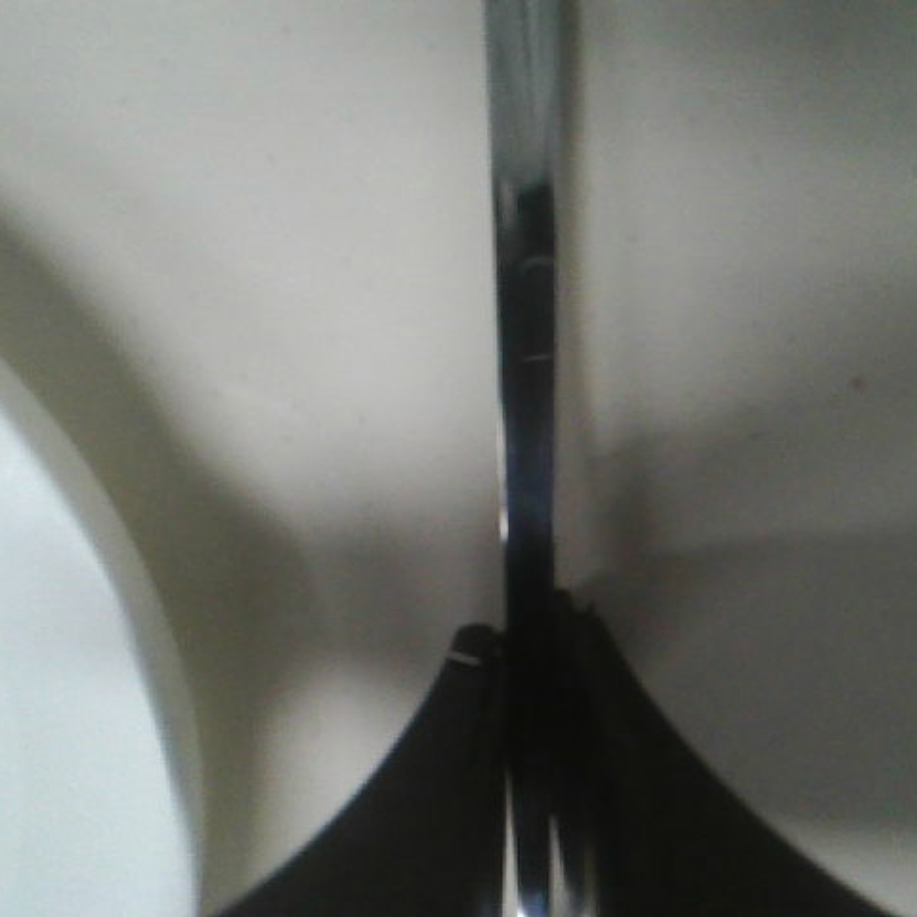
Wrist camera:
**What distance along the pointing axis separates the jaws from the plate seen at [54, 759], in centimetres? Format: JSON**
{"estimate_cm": 0.8}

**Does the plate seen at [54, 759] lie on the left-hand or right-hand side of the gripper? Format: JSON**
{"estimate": "left"}

